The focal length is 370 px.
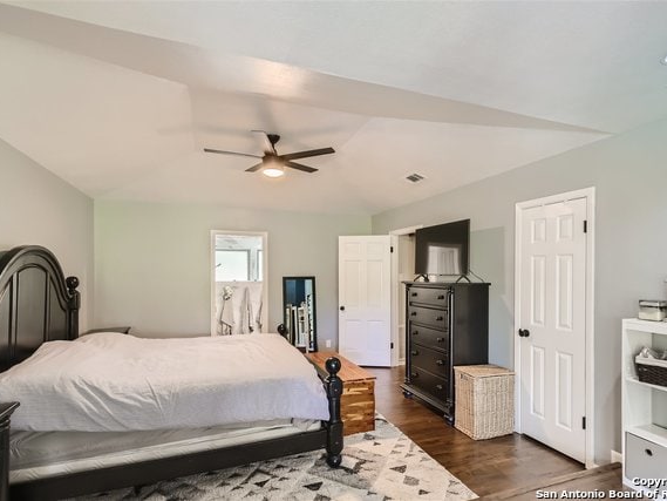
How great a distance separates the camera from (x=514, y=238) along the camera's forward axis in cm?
348

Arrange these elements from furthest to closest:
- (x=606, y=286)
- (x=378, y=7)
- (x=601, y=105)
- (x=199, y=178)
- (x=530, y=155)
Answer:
(x=199, y=178), (x=530, y=155), (x=606, y=286), (x=601, y=105), (x=378, y=7)

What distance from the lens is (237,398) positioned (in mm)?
2513

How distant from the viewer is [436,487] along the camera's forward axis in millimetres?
2525

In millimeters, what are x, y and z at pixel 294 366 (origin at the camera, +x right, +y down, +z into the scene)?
(-294, 895, 2850)

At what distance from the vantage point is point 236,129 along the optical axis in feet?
12.3

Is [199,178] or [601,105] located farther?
[199,178]

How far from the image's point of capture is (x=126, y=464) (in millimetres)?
2346

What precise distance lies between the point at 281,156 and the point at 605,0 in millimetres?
2635

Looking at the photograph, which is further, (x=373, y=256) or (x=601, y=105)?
(x=373, y=256)

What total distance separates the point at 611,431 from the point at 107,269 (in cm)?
577

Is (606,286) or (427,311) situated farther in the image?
(427,311)

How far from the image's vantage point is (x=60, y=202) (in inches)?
153

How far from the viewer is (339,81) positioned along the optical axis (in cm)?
203

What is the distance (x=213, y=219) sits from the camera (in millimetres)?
5622

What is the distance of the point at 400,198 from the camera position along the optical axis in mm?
5292

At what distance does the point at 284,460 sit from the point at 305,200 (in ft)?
12.4

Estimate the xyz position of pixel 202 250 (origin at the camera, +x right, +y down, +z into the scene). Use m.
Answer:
(-1.94, 0.00, 5.54)

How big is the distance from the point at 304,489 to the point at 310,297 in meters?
3.59

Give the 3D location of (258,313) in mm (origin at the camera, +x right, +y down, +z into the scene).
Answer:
(-1147, 975, 5716)

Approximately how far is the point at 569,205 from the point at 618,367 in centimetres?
128

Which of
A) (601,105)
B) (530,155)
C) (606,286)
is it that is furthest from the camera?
(530,155)

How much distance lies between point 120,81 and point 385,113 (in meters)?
1.78
